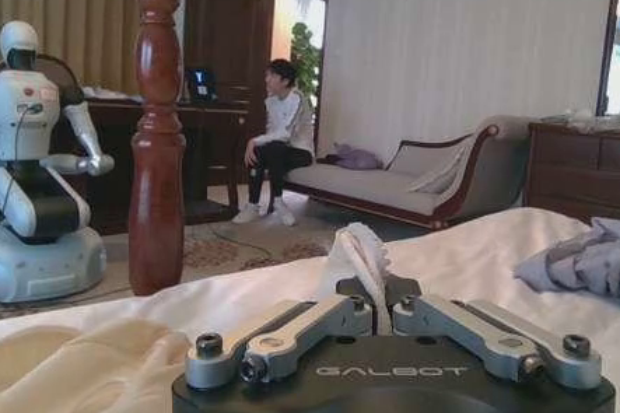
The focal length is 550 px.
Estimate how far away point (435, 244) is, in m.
1.21
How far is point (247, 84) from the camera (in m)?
5.43
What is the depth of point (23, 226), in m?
2.14
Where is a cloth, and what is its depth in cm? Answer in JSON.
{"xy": [289, 116], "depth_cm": 401.2}
